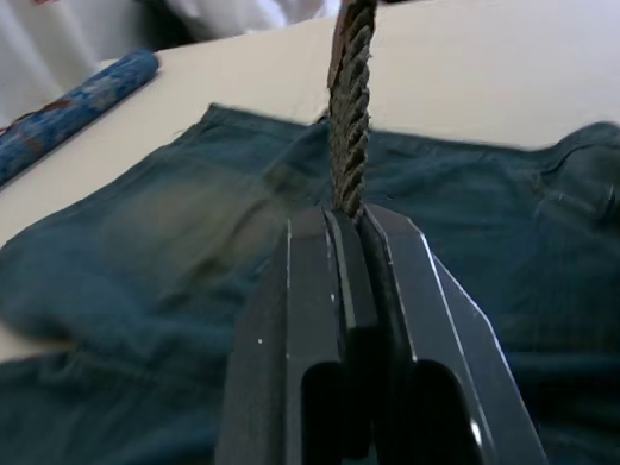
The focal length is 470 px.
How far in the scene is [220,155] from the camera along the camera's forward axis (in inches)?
16.41

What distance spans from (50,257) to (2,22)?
45.5cm

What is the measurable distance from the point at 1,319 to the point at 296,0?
69.6 cm

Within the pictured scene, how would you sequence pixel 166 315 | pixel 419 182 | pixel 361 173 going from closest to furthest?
pixel 361 173 < pixel 166 315 < pixel 419 182

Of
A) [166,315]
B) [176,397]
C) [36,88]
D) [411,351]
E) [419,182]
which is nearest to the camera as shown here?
[411,351]

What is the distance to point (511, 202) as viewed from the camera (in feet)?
0.93

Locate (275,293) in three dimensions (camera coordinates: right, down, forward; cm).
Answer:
(-0.5, 0.9, 6.7)

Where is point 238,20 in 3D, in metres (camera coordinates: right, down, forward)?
(-0.117, -0.345, 0.745)

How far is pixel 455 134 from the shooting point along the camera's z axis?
1.172 ft

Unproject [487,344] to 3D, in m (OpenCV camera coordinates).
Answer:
(0.023, 0.015, 0.062)

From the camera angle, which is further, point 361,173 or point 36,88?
point 36,88

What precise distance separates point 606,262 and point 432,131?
0.19 meters

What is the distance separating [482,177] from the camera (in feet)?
1.02

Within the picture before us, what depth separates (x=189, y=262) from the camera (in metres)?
0.31

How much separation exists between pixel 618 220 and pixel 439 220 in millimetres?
101

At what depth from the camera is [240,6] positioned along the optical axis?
29.16 inches

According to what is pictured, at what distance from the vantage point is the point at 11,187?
48.2 cm

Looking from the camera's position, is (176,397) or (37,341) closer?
(176,397)

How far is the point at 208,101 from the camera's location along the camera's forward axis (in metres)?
0.53

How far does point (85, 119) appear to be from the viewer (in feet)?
1.81

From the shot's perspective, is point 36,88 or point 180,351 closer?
point 180,351

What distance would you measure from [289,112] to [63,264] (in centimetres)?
24.4

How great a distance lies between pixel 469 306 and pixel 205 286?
0.788ft
